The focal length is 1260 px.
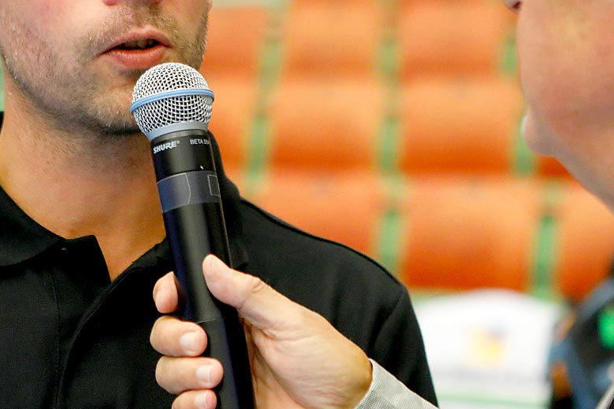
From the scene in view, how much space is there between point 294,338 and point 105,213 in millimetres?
389

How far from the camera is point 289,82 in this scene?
5.53 m

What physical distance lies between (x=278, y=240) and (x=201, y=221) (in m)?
0.32

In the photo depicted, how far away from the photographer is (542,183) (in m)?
4.85

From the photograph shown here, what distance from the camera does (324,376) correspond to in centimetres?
138

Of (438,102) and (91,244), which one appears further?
(438,102)

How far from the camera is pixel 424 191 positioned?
4.72 metres

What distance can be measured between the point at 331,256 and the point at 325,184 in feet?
10.4

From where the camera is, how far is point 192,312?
51.5 inches

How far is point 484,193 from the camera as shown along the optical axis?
4639 mm

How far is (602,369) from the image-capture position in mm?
3021

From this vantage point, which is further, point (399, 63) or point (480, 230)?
point (399, 63)

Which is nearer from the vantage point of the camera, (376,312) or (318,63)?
(376,312)

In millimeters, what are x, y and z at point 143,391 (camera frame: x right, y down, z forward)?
(-189, 216, 1489)

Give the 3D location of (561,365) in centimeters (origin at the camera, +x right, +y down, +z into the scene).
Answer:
(61, 39, 306)

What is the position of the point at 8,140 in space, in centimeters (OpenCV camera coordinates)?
(-40, -9, 169)

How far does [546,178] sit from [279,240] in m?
3.46

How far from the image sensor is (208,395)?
127 cm

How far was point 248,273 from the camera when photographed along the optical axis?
62.0 inches

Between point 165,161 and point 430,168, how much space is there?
379 cm

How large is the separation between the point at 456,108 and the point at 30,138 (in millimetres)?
3546

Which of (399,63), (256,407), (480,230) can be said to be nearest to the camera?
(256,407)

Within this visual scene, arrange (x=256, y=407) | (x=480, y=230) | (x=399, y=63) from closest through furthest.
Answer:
1. (x=256, y=407)
2. (x=480, y=230)
3. (x=399, y=63)
